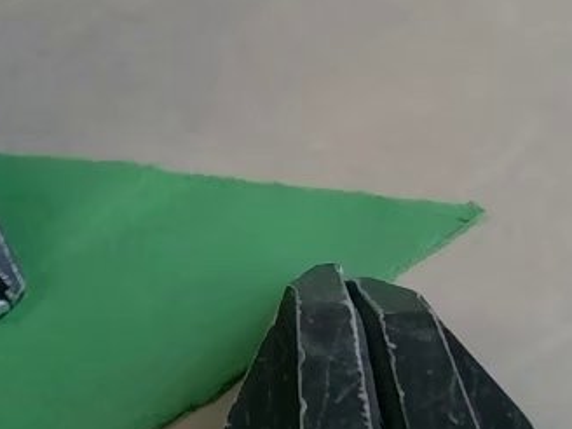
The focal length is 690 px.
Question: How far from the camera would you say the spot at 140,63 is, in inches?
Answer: Its depth is about 5.6 in.

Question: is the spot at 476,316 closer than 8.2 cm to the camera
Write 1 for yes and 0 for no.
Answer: 0

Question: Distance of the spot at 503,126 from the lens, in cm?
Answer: It's roughly 12.8 cm from the lens.

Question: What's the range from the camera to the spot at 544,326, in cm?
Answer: Maybe 10.3 cm.

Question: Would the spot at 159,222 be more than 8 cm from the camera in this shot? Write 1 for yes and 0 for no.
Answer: 1

